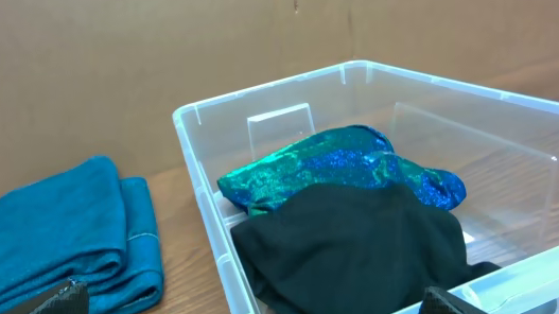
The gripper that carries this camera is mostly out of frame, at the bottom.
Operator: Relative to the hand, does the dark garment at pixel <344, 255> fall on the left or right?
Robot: Confirmed: right.
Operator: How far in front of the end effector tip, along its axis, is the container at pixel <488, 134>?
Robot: Approx. 24.1 centimeters.
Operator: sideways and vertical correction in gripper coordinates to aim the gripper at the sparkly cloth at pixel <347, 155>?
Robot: It's 11.1 centimeters right and 8.3 centimeters down in the gripper's frame.
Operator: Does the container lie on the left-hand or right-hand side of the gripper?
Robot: right
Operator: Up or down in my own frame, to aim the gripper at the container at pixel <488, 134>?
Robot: To aim directly at the container at pixel <488, 134>, the end effector must shift, in its own frame, down.
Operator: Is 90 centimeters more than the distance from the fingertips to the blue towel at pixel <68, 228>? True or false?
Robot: true
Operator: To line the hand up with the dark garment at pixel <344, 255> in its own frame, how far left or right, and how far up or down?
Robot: Aligning the claw with the dark garment at pixel <344, 255> in the gripper's own frame takes 6.7 centimeters right and 9.0 centimeters down.
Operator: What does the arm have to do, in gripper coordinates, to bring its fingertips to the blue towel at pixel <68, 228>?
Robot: Using the gripper's own axes, the move from the fingertips to the blue towel at pixel <68, 228> is 20.9 centimeters left, 14.9 centimeters down and 25.1 centimeters forward.
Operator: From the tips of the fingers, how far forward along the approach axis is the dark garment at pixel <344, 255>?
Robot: Roughly 13.1 centimeters.
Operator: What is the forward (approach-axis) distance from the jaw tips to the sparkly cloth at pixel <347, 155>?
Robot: That'd be 30.6 centimeters.
